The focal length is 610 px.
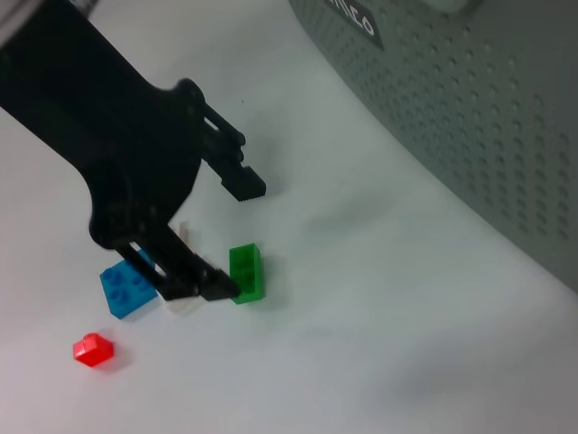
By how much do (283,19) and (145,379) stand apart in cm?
26.7

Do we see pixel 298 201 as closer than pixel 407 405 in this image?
No

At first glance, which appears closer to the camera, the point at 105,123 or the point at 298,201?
the point at 105,123

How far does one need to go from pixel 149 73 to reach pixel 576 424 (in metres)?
0.372

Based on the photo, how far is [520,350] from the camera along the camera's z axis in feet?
0.898

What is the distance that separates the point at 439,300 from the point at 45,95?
0.198 m

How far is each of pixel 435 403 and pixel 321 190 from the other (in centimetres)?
13.8

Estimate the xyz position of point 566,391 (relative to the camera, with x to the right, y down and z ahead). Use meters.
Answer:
(0.118, 0.074, 0.259)

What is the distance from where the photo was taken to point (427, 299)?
0.301 m

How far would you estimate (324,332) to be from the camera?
313 millimetres

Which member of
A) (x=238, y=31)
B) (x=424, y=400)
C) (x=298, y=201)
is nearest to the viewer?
(x=424, y=400)

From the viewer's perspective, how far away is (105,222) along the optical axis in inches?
9.44

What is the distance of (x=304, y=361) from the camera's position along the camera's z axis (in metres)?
0.310

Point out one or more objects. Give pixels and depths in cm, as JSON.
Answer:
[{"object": "green block", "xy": [247, 273], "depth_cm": 33.7}]

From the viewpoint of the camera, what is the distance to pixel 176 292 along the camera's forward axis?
27.3 cm

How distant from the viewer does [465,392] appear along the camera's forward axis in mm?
274

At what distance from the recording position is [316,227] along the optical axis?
0.346 metres

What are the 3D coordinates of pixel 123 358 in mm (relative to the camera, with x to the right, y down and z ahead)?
(-94, 80, 352)
